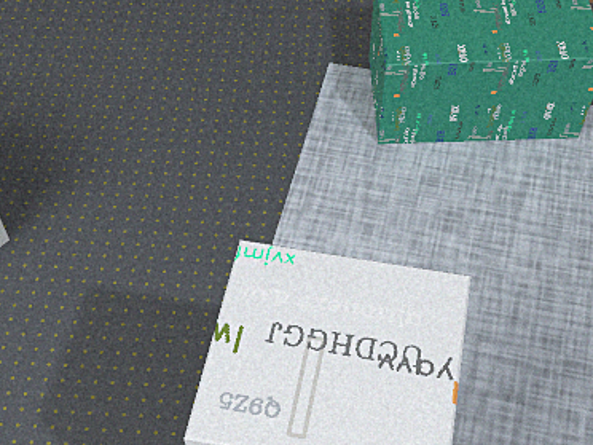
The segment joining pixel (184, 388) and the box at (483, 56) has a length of 240 mm.
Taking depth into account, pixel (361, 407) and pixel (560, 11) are 356 mm apart.
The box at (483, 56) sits 517 mm from the camera.
